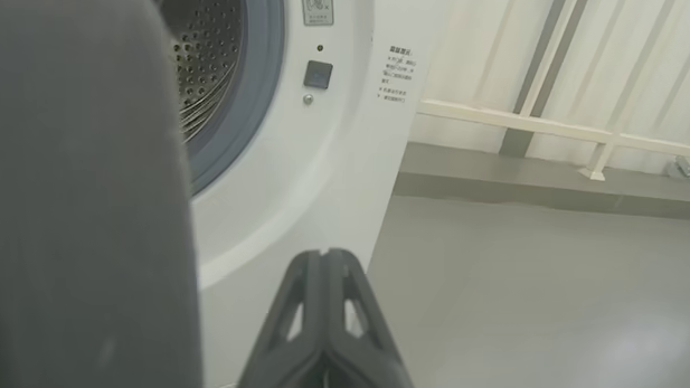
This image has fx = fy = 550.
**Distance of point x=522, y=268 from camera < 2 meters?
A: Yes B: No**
A

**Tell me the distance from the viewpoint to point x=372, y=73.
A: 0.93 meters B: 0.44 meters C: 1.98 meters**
B

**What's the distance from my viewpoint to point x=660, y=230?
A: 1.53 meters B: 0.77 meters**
A

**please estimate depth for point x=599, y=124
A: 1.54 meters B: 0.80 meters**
A

